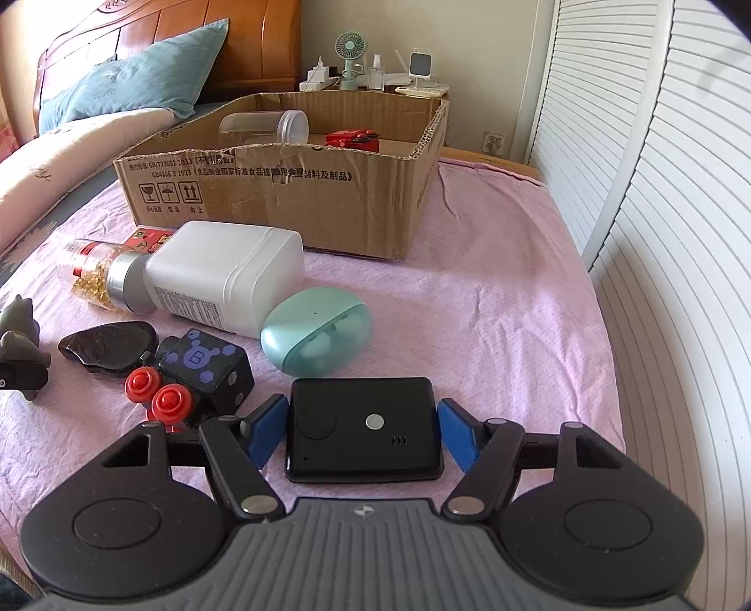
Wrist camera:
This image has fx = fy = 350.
width check, the mint green case vs 9 cm: is it wider
Options: Yes | No
No
What's farther from the viewpoint: the mint green case or the cardboard box seen at [356, 202]?
Options: the mint green case | the cardboard box
the cardboard box
Guess how far the pink cloth seen at [491, 310] is from the lens.
Options: 12.5 cm | 20.8 cm
20.8 cm
